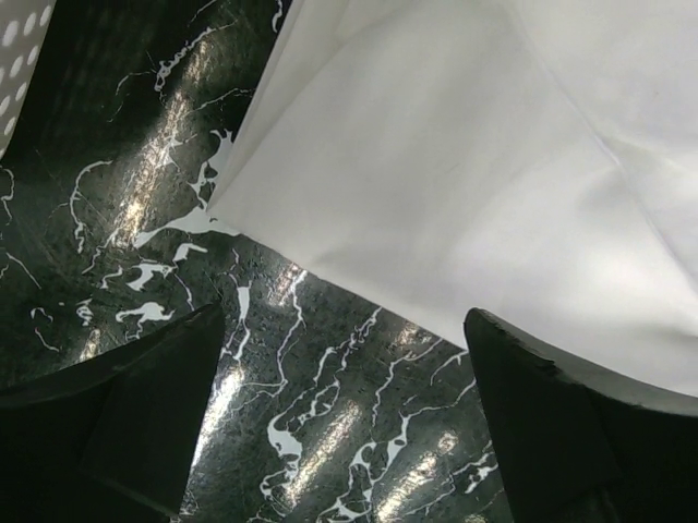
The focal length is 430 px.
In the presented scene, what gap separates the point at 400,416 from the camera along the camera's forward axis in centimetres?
22.9

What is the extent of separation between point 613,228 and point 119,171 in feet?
0.66

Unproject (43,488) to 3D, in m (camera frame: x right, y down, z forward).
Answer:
(-0.049, 0.035, 0.066)

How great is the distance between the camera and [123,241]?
16.2 cm

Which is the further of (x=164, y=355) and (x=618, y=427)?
(x=164, y=355)

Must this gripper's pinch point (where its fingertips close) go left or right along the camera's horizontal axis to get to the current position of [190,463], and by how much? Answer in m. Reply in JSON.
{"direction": "left", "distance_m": 0.044}

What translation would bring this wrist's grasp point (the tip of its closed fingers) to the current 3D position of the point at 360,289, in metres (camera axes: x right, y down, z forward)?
(0.006, -0.009, 0.033)

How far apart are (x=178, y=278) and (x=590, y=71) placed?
174mm

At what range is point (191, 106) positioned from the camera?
0.14 meters

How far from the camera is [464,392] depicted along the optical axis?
225mm

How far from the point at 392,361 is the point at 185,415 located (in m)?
0.11

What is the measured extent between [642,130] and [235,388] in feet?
0.68

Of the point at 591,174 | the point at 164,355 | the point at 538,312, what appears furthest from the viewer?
the point at 538,312

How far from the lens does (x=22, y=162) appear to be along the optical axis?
14.4 cm

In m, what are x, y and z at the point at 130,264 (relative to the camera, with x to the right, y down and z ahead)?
(-0.087, 0.000, 0.167)

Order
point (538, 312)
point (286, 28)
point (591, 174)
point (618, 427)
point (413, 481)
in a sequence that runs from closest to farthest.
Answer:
1. point (618, 427)
2. point (286, 28)
3. point (591, 174)
4. point (538, 312)
5. point (413, 481)

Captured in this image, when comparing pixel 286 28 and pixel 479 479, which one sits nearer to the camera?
pixel 286 28

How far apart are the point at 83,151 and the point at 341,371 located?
0.462 ft

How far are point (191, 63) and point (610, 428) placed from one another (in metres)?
0.15

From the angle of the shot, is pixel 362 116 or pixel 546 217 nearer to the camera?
pixel 362 116

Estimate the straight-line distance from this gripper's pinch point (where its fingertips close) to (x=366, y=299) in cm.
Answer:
3.9

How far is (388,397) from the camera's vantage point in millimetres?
220

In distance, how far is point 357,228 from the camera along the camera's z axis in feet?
0.56

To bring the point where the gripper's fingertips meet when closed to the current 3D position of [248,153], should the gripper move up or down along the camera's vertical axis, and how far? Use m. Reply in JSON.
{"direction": "up", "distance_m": 0.059}

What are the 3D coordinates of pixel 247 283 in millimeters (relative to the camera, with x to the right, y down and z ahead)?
(-43, 8, 178)

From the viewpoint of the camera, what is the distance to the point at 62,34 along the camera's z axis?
0.420 ft

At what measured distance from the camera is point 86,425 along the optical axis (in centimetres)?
7.3
